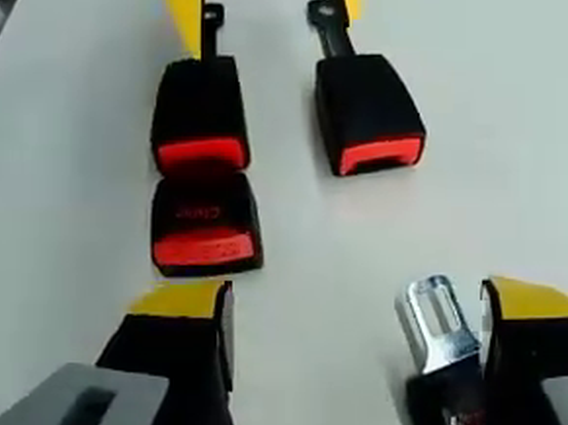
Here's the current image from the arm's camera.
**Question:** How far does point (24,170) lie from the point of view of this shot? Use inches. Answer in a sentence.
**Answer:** Point (24,170) is at a depth of 8.9 in.

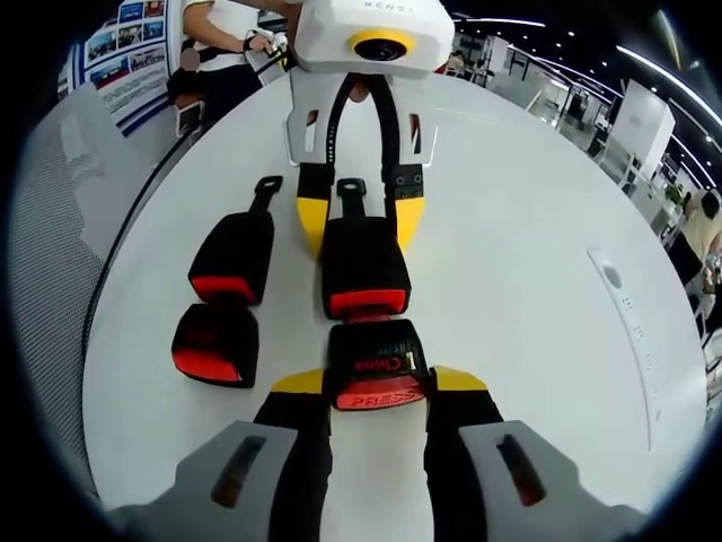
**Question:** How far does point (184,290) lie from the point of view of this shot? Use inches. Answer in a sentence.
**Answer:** Point (184,290) is at a depth of 5.8 in.

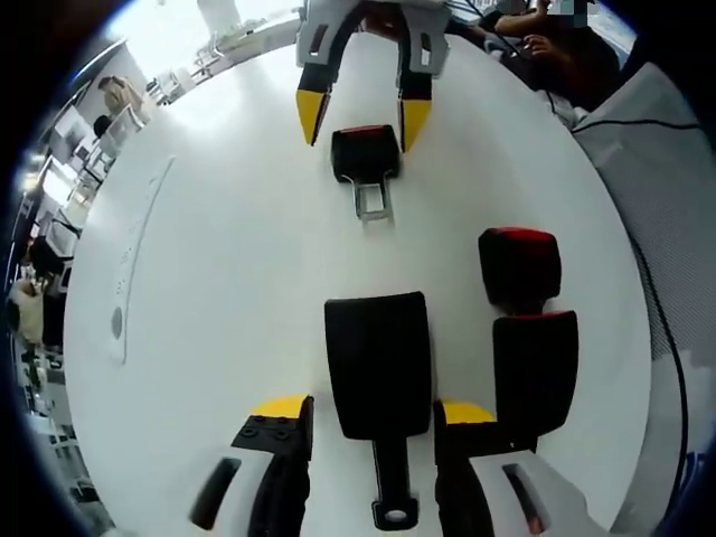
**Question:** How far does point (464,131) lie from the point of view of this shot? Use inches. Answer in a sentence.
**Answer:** Point (464,131) is at a depth of 6.7 in.

